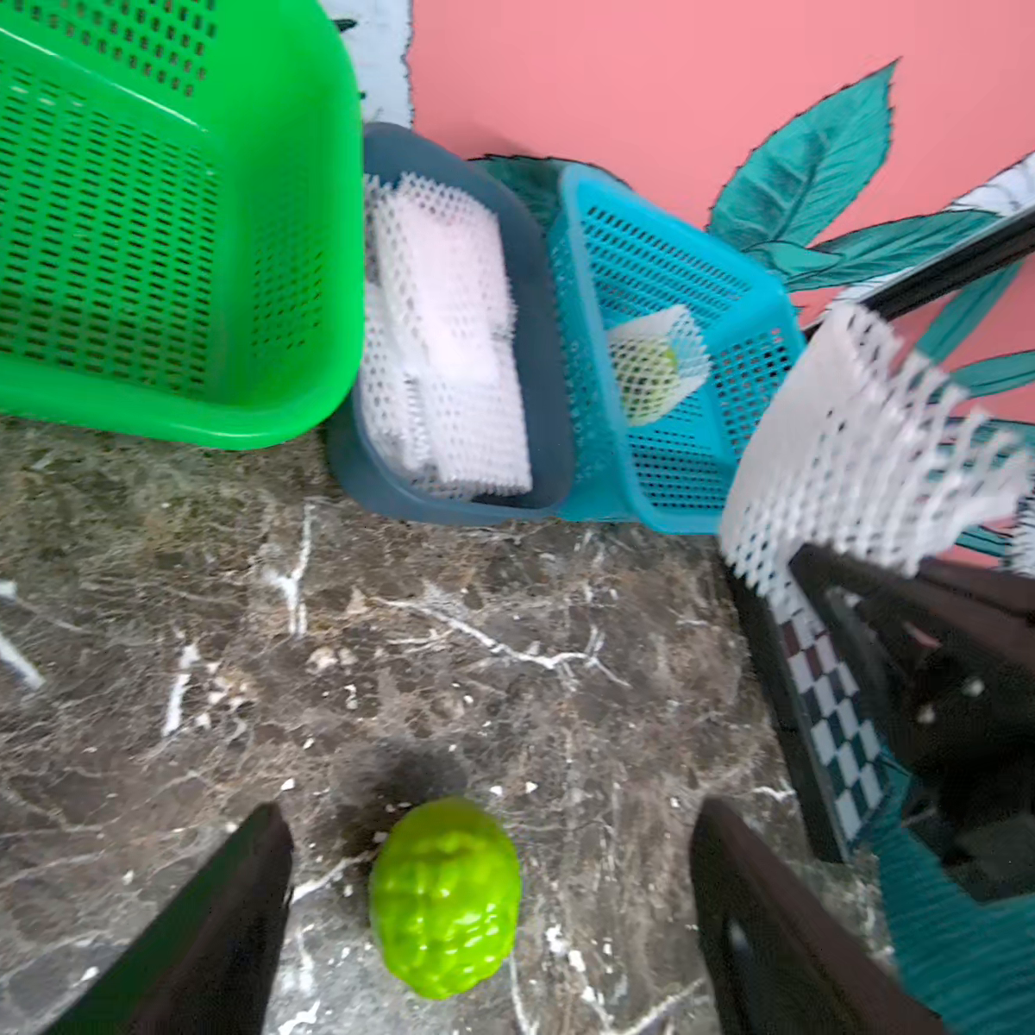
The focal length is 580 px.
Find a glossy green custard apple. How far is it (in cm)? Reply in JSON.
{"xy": [446, 886], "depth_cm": 26.0}
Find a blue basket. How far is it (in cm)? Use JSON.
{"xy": [636, 264], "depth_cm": 52.3}
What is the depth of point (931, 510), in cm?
18.8
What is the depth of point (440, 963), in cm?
25.4
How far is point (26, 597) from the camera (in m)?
0.249
